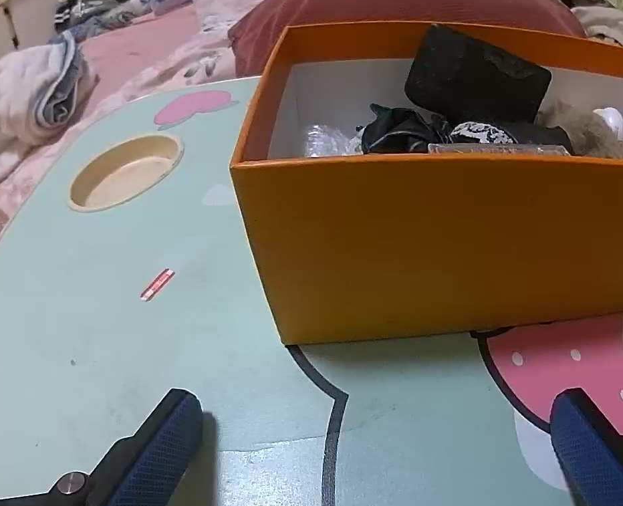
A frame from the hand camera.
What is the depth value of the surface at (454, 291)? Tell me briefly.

Roughly 11.2 centimeters from the viewpoint.

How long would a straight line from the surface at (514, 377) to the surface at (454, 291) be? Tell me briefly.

Straight line: 3.5 centimeters.

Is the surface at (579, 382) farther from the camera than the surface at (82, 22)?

No

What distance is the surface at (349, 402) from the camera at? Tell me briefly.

Roughly 11.4 centimeters.

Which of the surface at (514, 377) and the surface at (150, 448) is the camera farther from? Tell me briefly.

The surface at (514, 377) is further.

